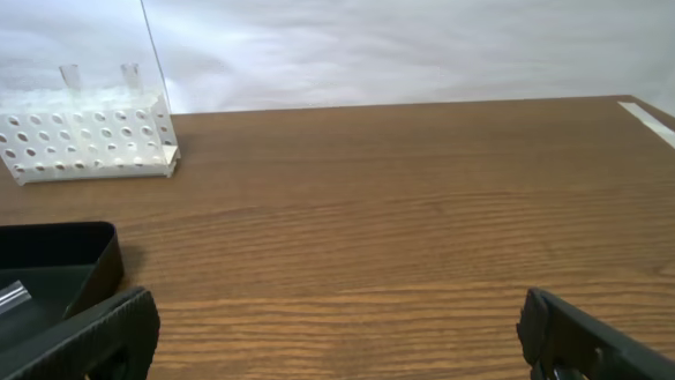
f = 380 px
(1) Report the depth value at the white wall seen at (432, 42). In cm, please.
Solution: 56.9
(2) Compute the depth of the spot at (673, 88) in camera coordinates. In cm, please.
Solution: 62.9
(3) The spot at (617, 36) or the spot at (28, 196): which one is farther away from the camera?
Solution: spot at (617, 36)
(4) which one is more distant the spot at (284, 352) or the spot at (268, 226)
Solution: spot at (268, 226)
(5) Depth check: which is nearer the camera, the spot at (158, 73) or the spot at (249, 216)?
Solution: spot at (249, 216)
